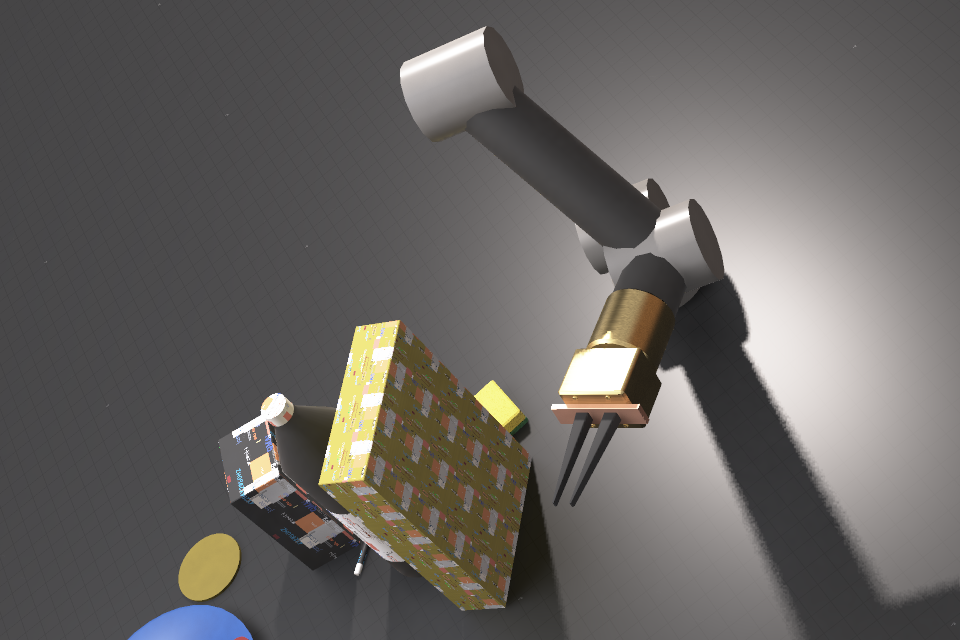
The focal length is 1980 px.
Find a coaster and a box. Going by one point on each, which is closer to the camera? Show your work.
Coaster: at (209, 567), depth ≈ 237.7 cm
Box: at (426, 467), depth ≈ 202.9 cm
Comparison: 202.9 < 237.7
Closer: box
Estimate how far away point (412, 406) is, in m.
2.021
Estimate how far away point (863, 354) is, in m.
2.082
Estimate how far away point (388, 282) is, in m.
2.498
